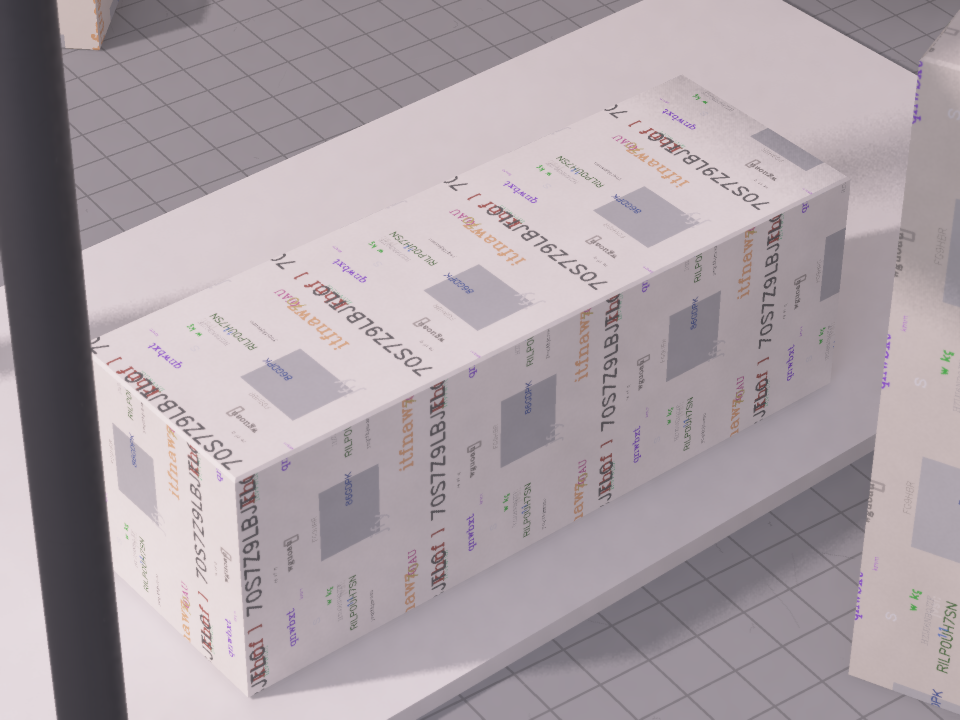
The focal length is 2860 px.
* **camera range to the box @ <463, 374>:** 69.2 cm
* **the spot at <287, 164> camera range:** 88.5 cm
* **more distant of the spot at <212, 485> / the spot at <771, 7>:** the spot at <771, 7>
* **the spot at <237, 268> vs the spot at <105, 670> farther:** the spot at <237, 268>
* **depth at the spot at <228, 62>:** 94.3 cm
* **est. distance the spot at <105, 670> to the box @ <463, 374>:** 13.1 cm
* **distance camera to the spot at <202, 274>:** 83.9 cm
